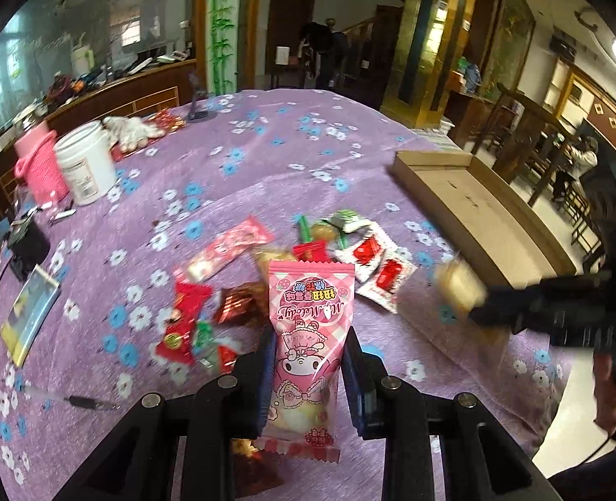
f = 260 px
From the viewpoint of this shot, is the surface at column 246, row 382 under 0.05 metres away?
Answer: Nope.
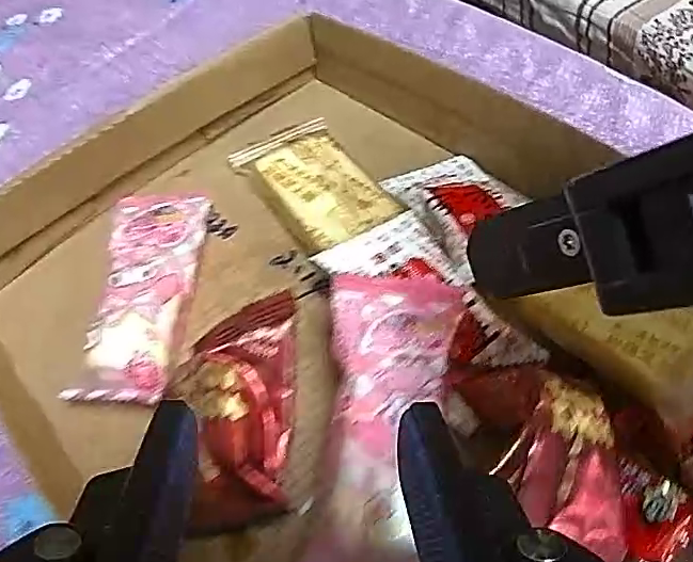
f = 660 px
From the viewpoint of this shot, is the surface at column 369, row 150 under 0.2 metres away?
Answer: Nope.
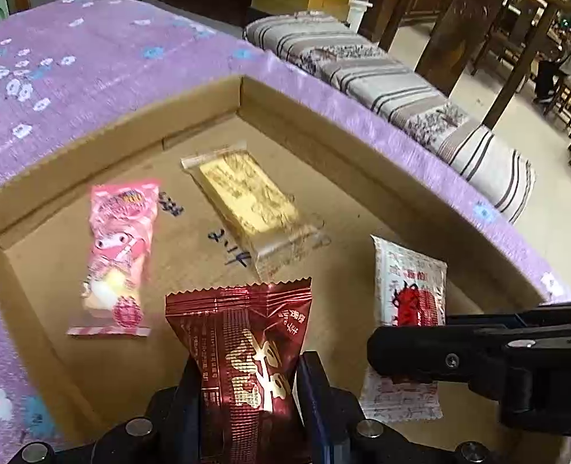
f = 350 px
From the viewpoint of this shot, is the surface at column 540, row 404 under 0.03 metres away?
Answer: Nope.
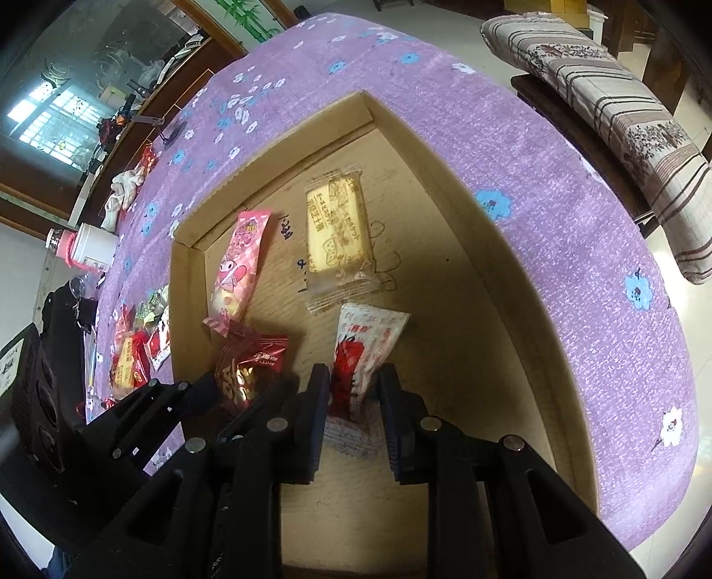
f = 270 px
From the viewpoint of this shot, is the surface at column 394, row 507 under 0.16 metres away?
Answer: Yep.
